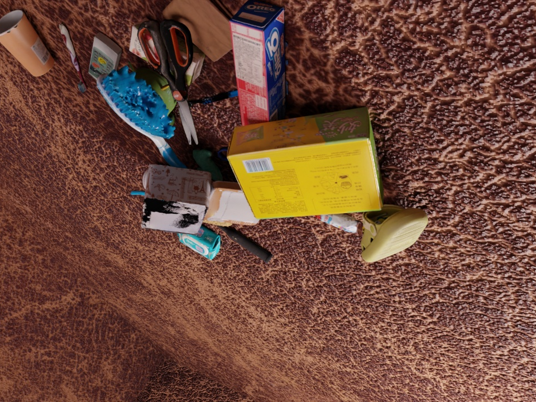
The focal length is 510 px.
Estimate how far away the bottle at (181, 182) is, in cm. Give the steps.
Edges: (142, 179), (211, 189)
Actual size parallel to the image plane ~ 16.1 cm
Size in pixels = sqrt((211 - 142)**2 + (189 - 179)**2) = 70 px
Distance from the camera = focal length * actual size / size in pixels = 510 * 16.1 / 70 = 117.3 cm
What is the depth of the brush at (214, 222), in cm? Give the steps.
Edges: (131, 191), (229, 226)
Actual size parallel to the image plane ~ 23.9 cm
Size in pixels = sqrt((229 - 131)**2 + (226 - 191)**2) = 104 px
Distance from the camera = focal length * actual size / size in pixels = 510 * 23.9 / 104 = 117.2 cm
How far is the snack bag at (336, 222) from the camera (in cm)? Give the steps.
Edges: (315, 216), (361, 234)
Actual size parallel to the image plane ~ 9.4 cm
Size in pixels = sqrt((361 - 315)**2 + (234 - 216)**2) = 49 px
Distance from the camera = focal length * actual size / size in pixels = 510 * 9.4 / 49 = 97.8 cm
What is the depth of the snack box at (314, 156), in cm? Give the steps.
Edges: (236, 178), (377, 156)
Actual size parallel to the image plane ~ 22.1 cm
Size in pixels = sqrt((377 - 236)**2 + (178 - 156)**2) = 143 px
Distance from the camera = focal length * actual size / size in pixels = 510 * 22.1 / 143 = 78.8 cm
